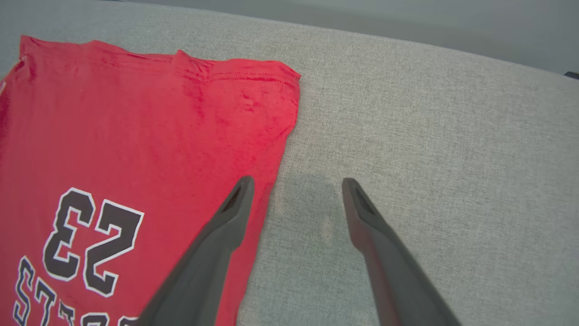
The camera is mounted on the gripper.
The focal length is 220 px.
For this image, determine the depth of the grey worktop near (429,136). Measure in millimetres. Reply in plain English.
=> Roughly 187 mm.
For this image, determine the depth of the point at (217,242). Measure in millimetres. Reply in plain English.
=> Roughly 68 mm.
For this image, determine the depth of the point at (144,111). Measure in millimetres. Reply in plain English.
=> Roughly 205 mm.
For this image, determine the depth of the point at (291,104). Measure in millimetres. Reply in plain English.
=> Roughly 191 mm.
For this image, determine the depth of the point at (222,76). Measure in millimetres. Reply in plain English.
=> Roughly 203 mm.
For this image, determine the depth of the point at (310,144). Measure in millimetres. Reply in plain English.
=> Roughly 190 mm.
